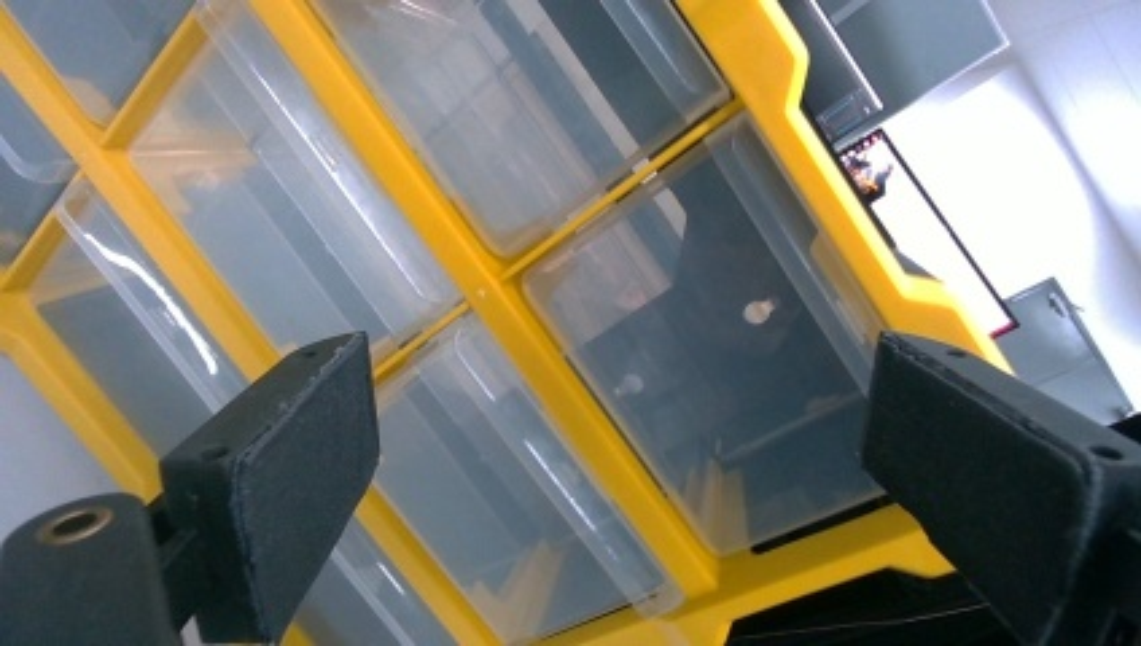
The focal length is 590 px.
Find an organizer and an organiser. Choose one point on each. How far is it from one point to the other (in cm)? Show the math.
Organizer: at (248, 165), depth ≈ 19.5 cm
Organiser: at (536, 90), depth ≈ 16.1 cm
Offset in the image plane ≈ 9.9 cm
Depth offset = 19.5 - 16.1 = 3.4 cm
Total distance = sqrt(offset in the image plane^2 + depth offset^2) = sqrt(9.9^2 + 3.4^2) = 10.5 cm
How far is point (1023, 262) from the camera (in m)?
2.935
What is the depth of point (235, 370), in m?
0.215
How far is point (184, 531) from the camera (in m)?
0.061
